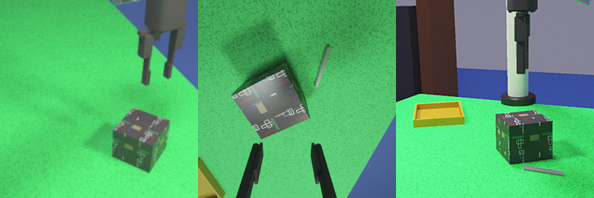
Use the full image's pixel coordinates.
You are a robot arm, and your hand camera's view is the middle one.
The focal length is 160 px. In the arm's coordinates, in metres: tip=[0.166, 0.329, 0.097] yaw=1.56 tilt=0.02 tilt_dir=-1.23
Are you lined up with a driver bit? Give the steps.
Driver bit: at (322, 66)
Going straight down, the gripper lands at: (288, 105)
Error right in the picture ≈ 0.050 m
Error up in the picture ≈ 0.039 m
Picture right, in the arm's axes = (cos(yaw), sin(yaw)) = (cos(1.56), sin(1.56)) = (0.011, 1.000)
Picture up, in the arm's axes = (-sin(yaw), cos(yaw)) = (-1.000, 0.011)
Move = error right * picture right + error up * picture up = 0.050 * (0.011, 1.000) + 0.039 * (-1.000, 0.011) = (-0.038, 0.050) m
New position = tip + move = (0.166, 0.329) + (-0.038, 0.050) = (0.128, 0.379) m
Length of the move = sqrt((-0.038)^2 + 0.050^2) = 0.063 m
Lined up (within 0.02 m)? 0.063 >= 0.02, so no
